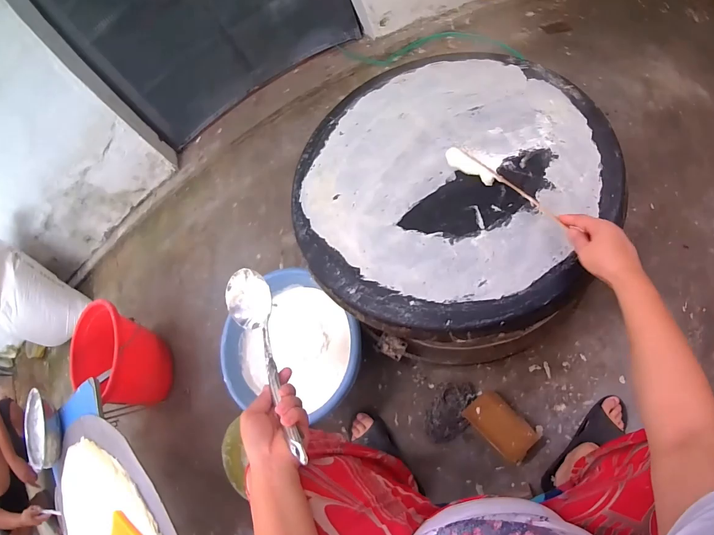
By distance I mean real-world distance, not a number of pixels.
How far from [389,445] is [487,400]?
22.9cm

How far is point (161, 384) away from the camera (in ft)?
3.220

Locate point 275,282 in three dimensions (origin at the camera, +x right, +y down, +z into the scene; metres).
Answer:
(-0.194, 0.033, 0.881)

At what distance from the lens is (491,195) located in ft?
1.795

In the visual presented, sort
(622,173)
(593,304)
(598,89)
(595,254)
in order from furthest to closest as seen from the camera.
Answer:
(598,89) > (593,304) > (622,173) > (595,254)

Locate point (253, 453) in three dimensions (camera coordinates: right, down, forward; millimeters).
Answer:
(-121, 200, 370)

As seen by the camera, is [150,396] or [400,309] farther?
[150,396]

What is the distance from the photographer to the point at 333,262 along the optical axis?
2.015 ft

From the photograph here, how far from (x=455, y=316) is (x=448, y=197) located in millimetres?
191

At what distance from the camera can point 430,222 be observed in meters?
0.571

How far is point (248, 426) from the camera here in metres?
0.389

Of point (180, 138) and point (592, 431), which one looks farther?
point (180, 138)

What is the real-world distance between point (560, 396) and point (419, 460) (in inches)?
12.88

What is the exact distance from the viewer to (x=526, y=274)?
1.614 ft

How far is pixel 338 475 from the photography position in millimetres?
425

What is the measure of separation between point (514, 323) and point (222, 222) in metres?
0.964

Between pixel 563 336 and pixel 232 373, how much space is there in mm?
735

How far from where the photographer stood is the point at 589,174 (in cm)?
51.4

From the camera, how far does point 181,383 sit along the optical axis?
1007mm

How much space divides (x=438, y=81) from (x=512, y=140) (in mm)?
222

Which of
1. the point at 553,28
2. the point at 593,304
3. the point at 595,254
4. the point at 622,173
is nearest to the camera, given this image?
the point at 595,254

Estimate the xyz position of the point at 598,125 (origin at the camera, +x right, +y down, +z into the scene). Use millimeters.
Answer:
(416, -259, 537)
